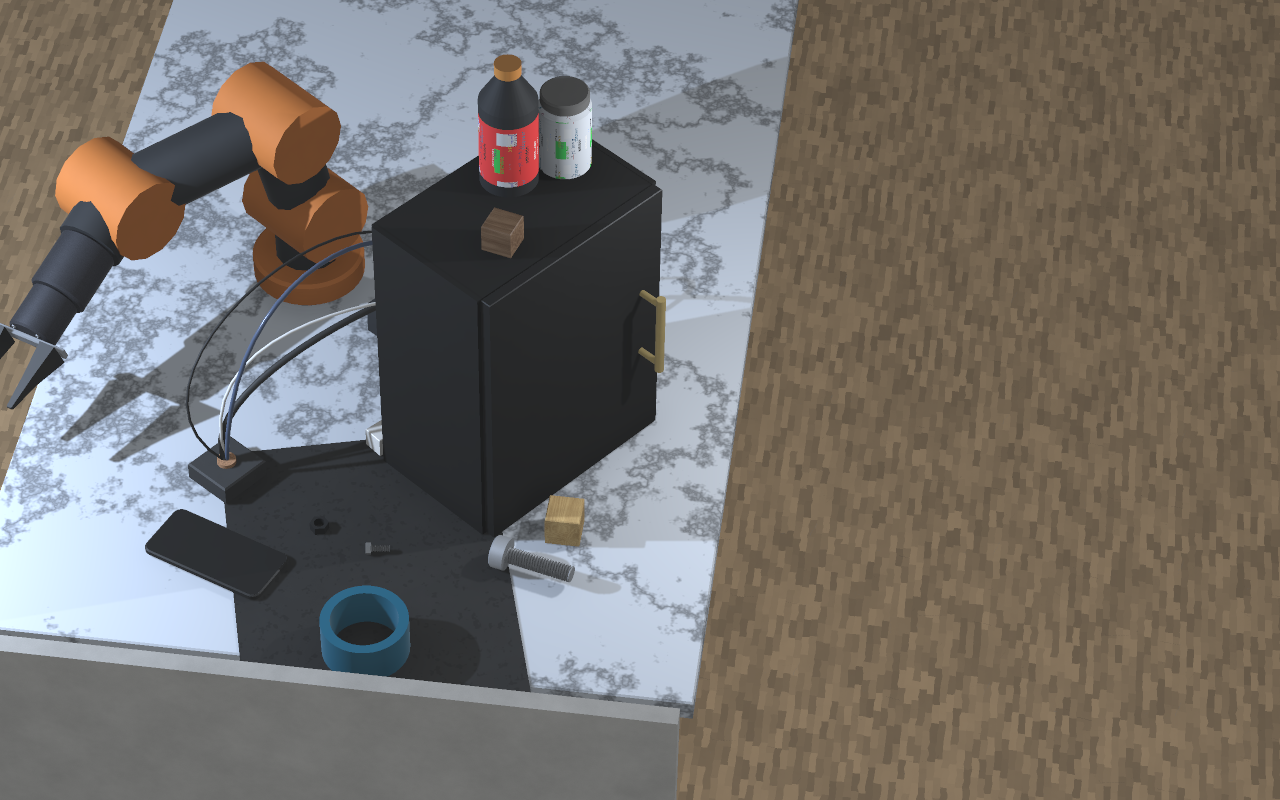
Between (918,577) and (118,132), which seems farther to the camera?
(118,132)

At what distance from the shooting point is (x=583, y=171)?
379.8 centimetres

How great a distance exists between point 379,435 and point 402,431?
0.070 meters

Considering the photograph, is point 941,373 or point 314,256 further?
point 941,373

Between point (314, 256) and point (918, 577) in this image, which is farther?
point (918, 577)

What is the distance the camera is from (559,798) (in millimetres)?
3407

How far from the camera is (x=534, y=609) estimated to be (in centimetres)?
384.9

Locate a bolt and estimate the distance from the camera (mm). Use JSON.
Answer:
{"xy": [526, 560], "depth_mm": 3866}

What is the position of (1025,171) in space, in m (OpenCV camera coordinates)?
(0.615, -0.364, 5.458)

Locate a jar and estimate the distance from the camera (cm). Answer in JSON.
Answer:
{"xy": [565, 127], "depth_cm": 374.1}

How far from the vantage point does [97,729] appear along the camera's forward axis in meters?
3.421

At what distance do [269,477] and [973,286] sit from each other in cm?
161.7

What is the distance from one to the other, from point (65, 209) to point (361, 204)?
1.177 feet

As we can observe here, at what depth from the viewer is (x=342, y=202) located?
4113 mm

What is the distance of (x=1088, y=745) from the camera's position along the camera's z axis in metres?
4.636

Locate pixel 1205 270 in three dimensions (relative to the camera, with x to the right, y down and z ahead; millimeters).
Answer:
(876, -201, 5303)

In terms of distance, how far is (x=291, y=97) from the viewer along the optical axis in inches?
156.94

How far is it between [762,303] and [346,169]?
104.4 centimetres

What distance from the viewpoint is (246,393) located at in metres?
3.928
